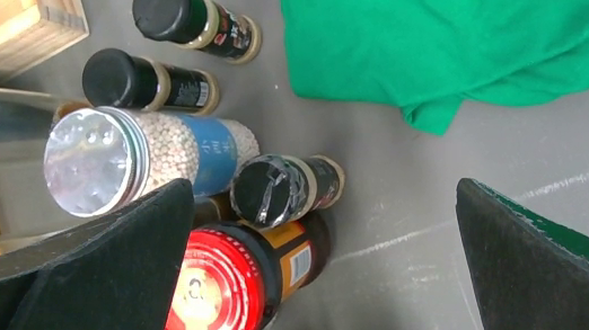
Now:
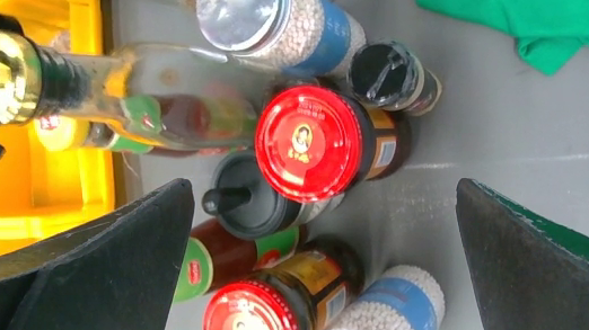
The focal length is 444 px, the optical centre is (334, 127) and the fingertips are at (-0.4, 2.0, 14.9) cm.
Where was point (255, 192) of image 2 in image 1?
out of view
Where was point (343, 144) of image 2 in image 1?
[238, 289]
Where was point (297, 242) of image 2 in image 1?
out of view
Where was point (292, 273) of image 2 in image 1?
out of view
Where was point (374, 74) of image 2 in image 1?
[258, 196]
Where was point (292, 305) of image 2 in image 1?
out of view
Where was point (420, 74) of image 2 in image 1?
[309, 179]
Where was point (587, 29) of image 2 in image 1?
[460, 85]
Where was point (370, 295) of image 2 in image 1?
out of view
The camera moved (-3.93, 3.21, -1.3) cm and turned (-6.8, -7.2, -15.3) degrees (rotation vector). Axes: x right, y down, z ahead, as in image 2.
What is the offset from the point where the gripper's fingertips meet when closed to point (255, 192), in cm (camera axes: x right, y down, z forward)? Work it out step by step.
Match in image 1: out of view, so can't triangulate
Depth by eye ≈ 29.1 cm
Right of the camera = (x − centre x) × depth / focal length = (255 − 334) × 29.1 / 444 = -5.2 cm
Down from the camera = (y − centre y) × depth / focal length = (192 − 127) × 29.1 / 444 = 4.3 cm
Offset = (right, down, depth) − fingertips = (-5.2, 4.3, 29.1) − (-0.4, 2.0, 14.9) = (-4.8, 2.3, 14.2) cm
Between the fingers? no
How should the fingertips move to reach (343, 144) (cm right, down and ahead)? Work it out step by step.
Match in image 1: (238, 289)
Lens distortion: small
Without the rotation = (238, 289) rotated by (6.8, 7.2, 15.3) degrees = (267, 207)
Parallax in x = 267 − 343 = -76 px
Pixels from centre = 267 − 334 = -67 px
Depth = (focal length × move right − pixels from centre × move ahead) / parallax = (444 × (-3.93) − (-67) × (-1.3)) / (-76) = (-1744.92 − 87.1) / (-76) = -1832.02 / (-76) = 24.1 cm
Right of the camera = (x − centre x) × depth / focal length = (343 − 334) × 24.1 / 444 = 0.5 cm
Down from the camera = (y − centre y) × depth / focal length = (144 − 127) × 24.1 / 444 = 0.9 cm
Offset = (right, down, depth) − fingertips = (0.5, 0.9, 24.1) − (-0.4, 2.0, 14.9) = (0.9, -1.1, 9.2) cm
Between the fingers? no
